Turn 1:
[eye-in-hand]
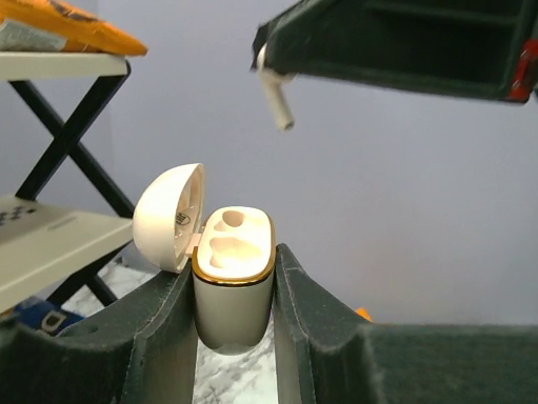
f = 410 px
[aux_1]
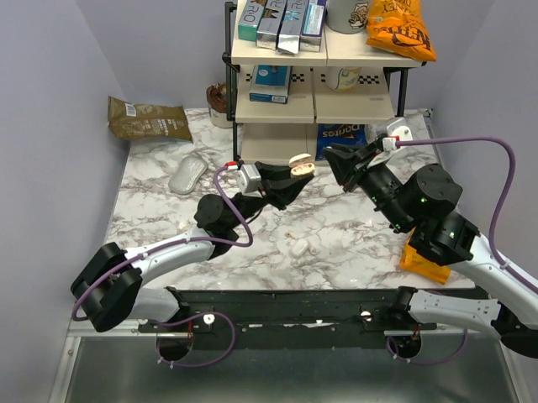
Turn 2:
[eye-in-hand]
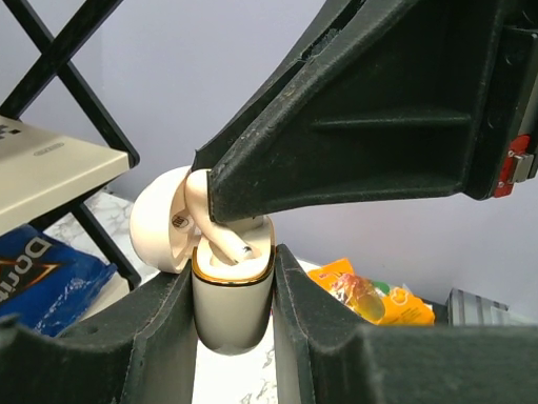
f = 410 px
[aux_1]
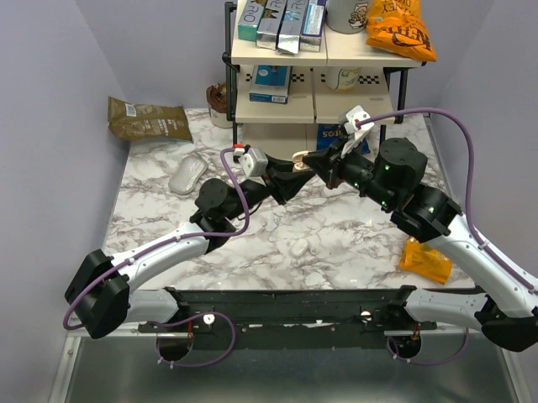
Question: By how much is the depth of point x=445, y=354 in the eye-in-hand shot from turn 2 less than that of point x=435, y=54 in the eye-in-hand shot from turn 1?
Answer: 10.9 centimeters

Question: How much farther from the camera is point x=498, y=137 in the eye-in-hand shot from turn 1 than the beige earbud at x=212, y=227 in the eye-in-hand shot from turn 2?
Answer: 49.4 centimeters

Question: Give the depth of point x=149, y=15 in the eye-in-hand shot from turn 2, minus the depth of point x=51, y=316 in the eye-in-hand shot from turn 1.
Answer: 18.5 centimeters

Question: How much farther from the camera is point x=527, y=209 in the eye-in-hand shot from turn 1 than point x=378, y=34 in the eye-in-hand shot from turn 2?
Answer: 51.6 centimeters

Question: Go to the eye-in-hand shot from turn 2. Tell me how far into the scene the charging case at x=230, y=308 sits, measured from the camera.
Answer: 8.9 centimeters

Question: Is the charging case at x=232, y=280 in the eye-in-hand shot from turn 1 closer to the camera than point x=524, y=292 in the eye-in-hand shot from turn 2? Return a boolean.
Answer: True

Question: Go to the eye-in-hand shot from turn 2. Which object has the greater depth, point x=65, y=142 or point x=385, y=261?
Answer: Point x=385, y=261

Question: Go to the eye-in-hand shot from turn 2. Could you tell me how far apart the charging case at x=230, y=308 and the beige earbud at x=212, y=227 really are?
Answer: 3.0 centimeters

